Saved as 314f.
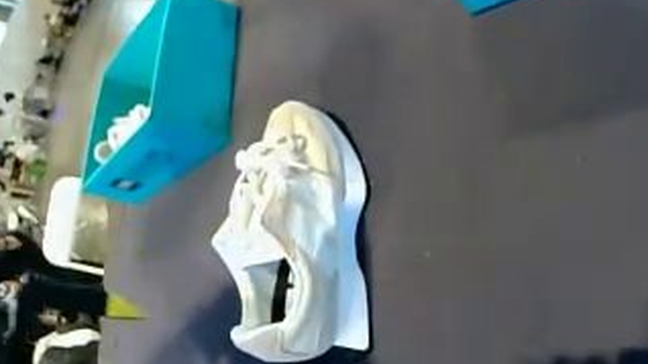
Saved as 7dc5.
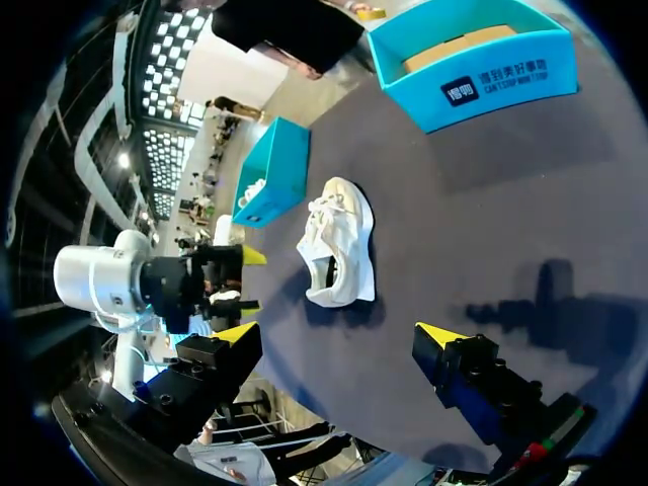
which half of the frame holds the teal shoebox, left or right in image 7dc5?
Right.
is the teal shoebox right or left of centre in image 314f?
Left.
